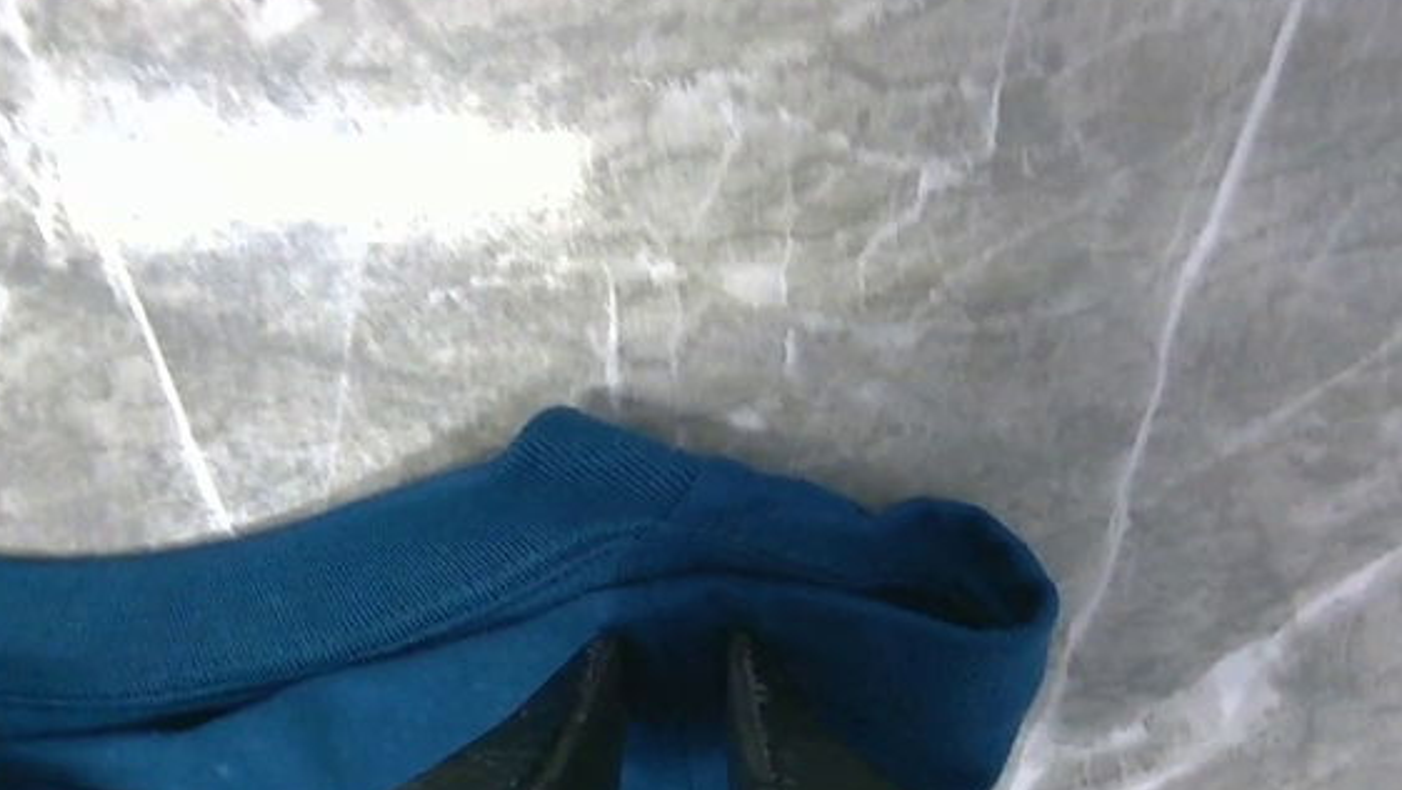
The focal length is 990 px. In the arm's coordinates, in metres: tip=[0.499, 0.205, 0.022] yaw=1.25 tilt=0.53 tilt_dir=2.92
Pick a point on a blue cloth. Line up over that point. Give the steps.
Blue cloth: at (241, 691)
Spot straight below the gripper: (672, 658)
Offset right in the picture ≈ -0.069 m
Offset up in the picture ≈ -0.007 m
Picture right, in the arm's axes = (cos(yaw), sin(yaw)) = (cos(1.25), sin(1.25)) = (0.315, 0.949)
Picture up, in the arm's axes = (-sin(yaw), cos(yaw)) = (-0.949, 0.315)
Move = offset right × picture right + offset up × picture up = -0.069 × (0.315, 0.949) + (-0.007) × (-0.949, 0.315) = (-0.015, -0.068) m
New position = tip + move = (0.499, 0.205) + (-0.015, -0.068) = (0.484, 0.137) m
Distance to move = √((-0.015)² + (-0.068)²) = 0.070 m
Lined up to begin with (within 0.02 m)? 0.070 ≥ 0.02, so no
